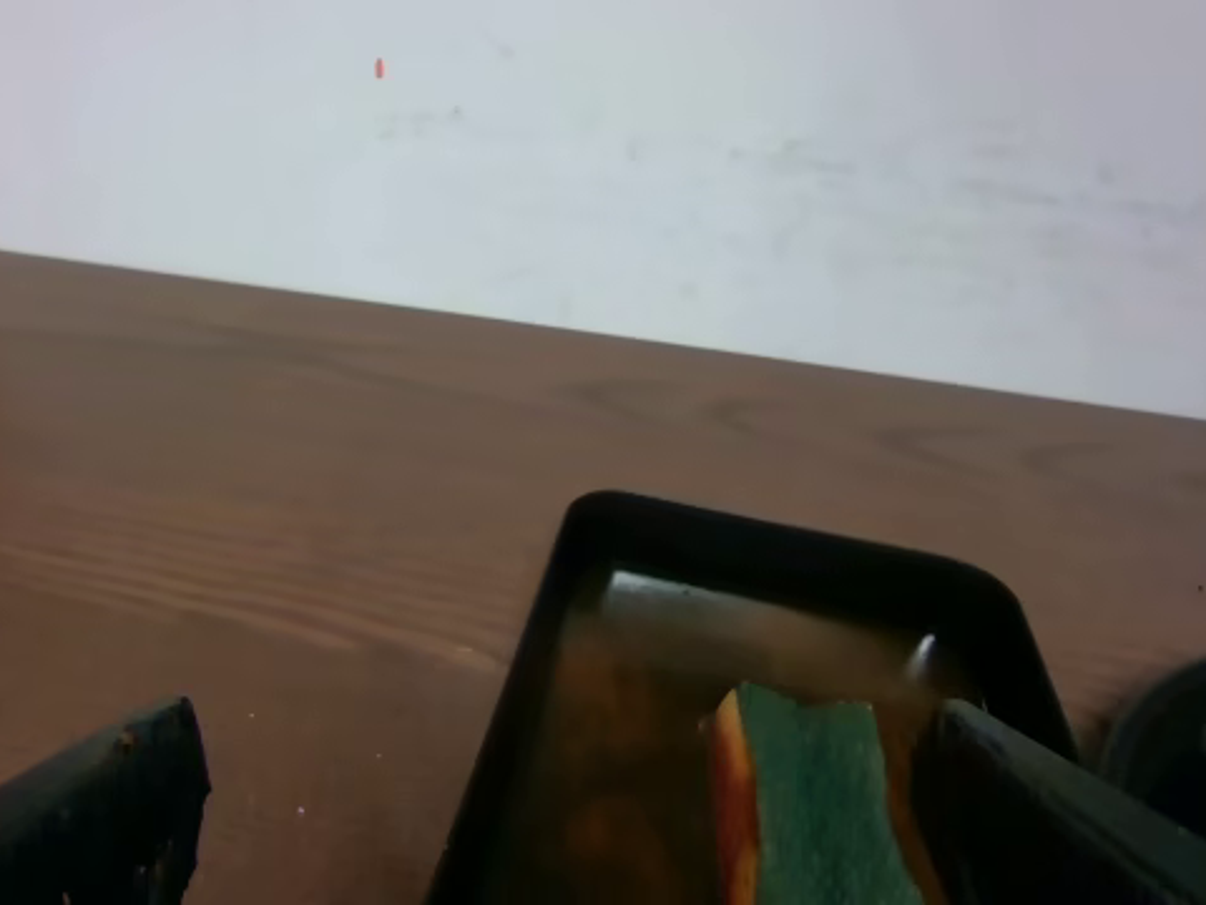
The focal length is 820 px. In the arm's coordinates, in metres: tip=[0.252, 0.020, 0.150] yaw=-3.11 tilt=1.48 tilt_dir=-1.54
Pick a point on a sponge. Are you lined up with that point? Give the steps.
Sponge: pixel (820, 805)
Going straight down, the gripper lands: below the image
Gap right in the image ≈ 0.093 m
Gap up in the image ≈ 0.091 m
Image right, in the arm's axes = (cos(yaw), sin(yaw)) = (cos(-3.11), sin(-3.11)) = (-1.000, -0.032)
Image up, in the arm's axes = (-sin(yaw), cos(yaw)) = (0.032, -1.000)
Move = gap right · image right + gap up · image up = 0.093 · (-1.000, -0.032) + 0.091 · (0.032, -1.000) = (-0.090, -0.094) m
New position = tip + move = (0.252, 0.020) + (-0.090, -0.094) = (0.162, -0.074) m
Distance to move = √((-0.090)² + (-0.094)²) = 0.130 m
Lined up (within 0.02 m)? 0.130 ≥ 0.02, so no
